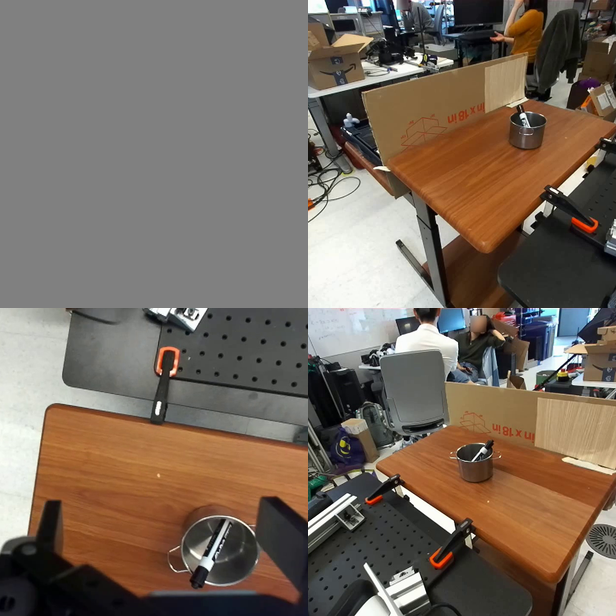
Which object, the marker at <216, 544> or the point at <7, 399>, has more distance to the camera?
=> The point at <7, 399>
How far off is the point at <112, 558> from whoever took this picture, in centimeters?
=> 57.9 cm
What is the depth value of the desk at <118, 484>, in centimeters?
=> 56.4 cm
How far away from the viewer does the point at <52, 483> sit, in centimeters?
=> 57.2 cm
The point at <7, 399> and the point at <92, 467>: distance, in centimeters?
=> 99.2 cm
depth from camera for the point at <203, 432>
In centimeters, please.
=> 55.2 cm
